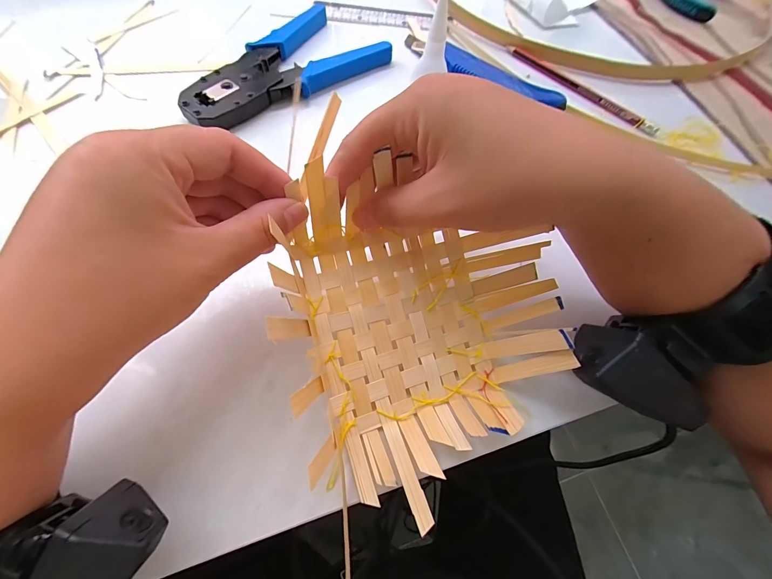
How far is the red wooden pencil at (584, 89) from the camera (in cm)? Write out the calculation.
Edge pixels: (510, 47), (657, 133)
Actual size across the line of sight ≈ 16.6 cm
Size in pixels = √((657 - 510)² + (133 - 47)²) = 170 px
Focal length ≈ 330 px
Depth = focal length × actual size / size in pixels = 330 × 16.6 / 170 = 32.2 cm
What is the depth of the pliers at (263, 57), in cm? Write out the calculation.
Edge pixels: (192, 124), (388, 42)
Actual size across the line of sight ≈ 19.6 cm
Size in pixels = √((388 - 192)² + (124 - 42)²) = 212 px
Depth = focal length × actual size / size in pixels = 330 × 19.6 / 212 = 30.5 cm
